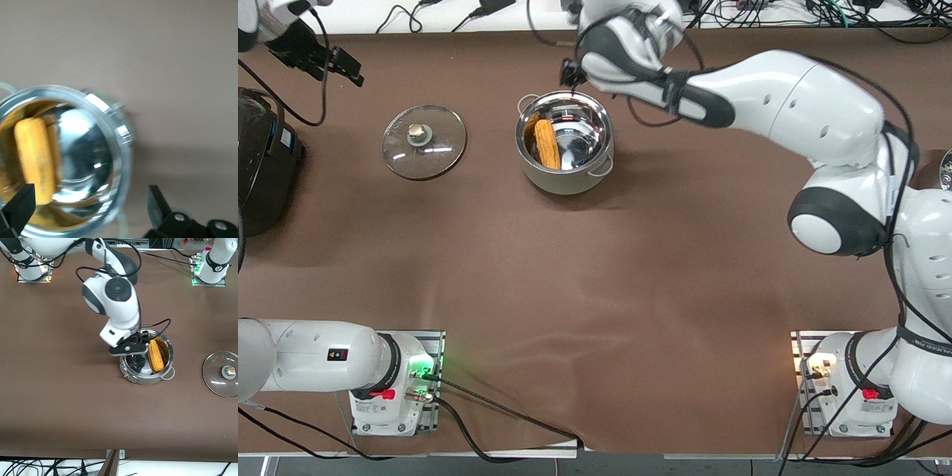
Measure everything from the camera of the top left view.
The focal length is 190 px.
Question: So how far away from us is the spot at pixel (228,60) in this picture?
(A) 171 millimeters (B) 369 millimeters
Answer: (B) 369 millimeters

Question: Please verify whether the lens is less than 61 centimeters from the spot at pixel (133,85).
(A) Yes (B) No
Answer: (A) Yes

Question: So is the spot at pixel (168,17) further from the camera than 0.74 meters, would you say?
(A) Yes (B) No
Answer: (B) No

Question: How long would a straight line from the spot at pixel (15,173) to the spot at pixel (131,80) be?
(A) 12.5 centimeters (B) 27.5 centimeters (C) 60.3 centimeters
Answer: (B) 27.5 centimeters

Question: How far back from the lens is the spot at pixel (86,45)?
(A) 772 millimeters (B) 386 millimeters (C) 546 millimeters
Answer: (B) 386 millimeters

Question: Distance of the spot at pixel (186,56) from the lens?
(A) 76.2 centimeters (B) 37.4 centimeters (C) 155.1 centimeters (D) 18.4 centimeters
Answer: (B) 37.4 centimeters

